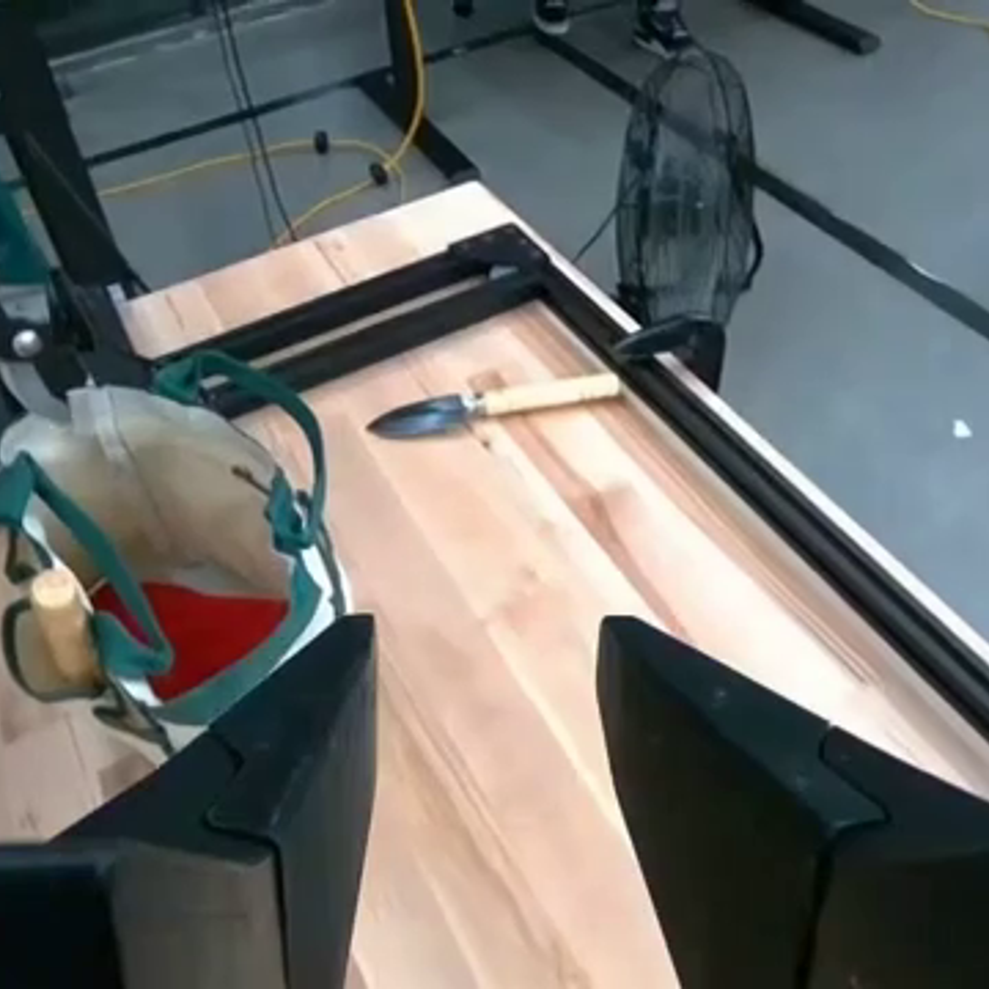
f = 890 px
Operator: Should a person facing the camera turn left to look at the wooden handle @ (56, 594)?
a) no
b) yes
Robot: a
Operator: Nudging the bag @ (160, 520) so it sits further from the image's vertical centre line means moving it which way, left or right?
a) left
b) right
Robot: a
